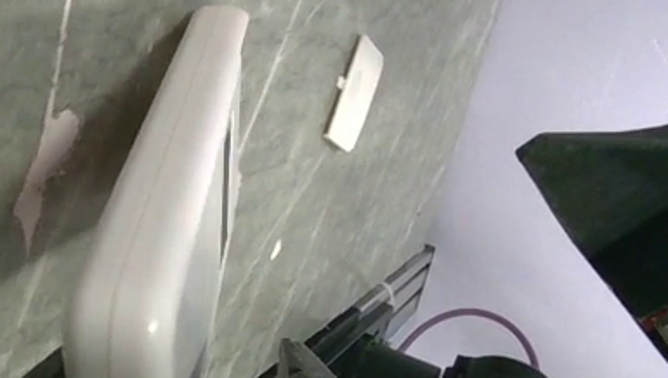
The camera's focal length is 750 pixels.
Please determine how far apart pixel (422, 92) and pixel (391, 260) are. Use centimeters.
Roughly 15.4 centimeters

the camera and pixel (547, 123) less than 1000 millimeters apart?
Yep

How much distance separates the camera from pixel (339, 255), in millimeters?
Roughly 444 millimeters

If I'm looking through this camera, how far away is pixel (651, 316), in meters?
Roughly 0.317 meters

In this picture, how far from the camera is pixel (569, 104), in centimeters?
Roughly 75.1 centimeters

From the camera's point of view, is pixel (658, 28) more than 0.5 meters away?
Yep

